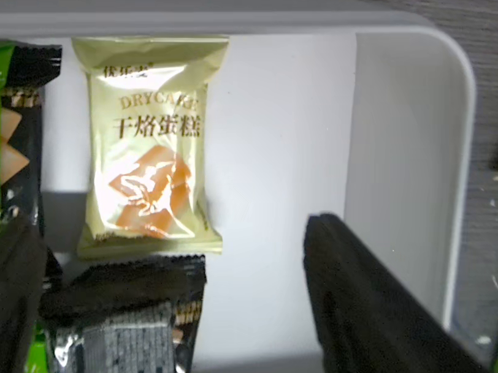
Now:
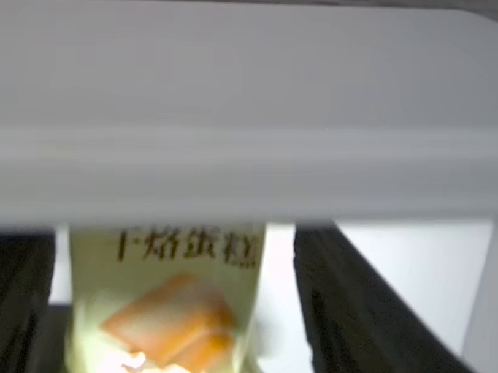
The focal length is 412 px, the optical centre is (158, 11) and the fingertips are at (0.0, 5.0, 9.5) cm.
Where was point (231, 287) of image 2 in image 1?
[186, 151]
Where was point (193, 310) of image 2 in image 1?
[164, 169]
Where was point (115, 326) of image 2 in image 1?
[118, 183]
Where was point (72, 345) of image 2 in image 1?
[91, 201]
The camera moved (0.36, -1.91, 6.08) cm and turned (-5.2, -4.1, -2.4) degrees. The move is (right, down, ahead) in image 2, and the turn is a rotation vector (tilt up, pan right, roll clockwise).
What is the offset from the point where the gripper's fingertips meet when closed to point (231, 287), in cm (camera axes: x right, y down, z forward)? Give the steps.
In image 1: (186, 151)
Lens distortion: small
Corrected for the turn = (186, 151) rotated by (5.2, 4.1, 2.4) degrees = (210, 113)
Disparity in y = 113 - 287 = -174 px
Pixels from centre = 113 - 11 = 102 px
Depth = (focal length · move down - pixels from centre · move ahead) / disparity = (412 · (-1.91) - 102 · 6.08) / (-174) = (-786.92 - 620.16) / (-174) = -1407.08 / (-174) = 8.1 cm
Right of the camera ≈ 1.4 cm
Down from the camera ≈ 5.1 cm
Offset = (right, down, depth) - fingertips = (1.4, 5.1, 8.1) - (0.0, 5.0, 9.5) = (1.4, 0.1, -1.4) cm
Between the fingers? yes
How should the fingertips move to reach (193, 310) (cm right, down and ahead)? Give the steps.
In image 1: (164, 169)
Lens distortion: small
Corrected for the turn = (164, 169) rotated by (5.2, 4.1, 2.4) degrees = (187, 129)
Disparity in y = 129 - 310 = -181 px
Pixels from centre = 129 - 11 = 118 px
Depth = (focal length · move down - pixels from centre · move ahead) / disparity = (412 · (-1.91) - 118 · 6.08) / (-181) = (-786.92 - 717.44) / (-181) = -1504.36 / (-181) = 8.3 cm
Right of the camera ≈ 0.7 cm
Down from the camera ≈ 5.7 cm
Offset = (right, down, depth) - fingertips = (0.7, 5.7, 8.3) - (0.0, 5.0, 9.5) = (0.7, 0.7, -1.2) cm
Between the fingers? yes
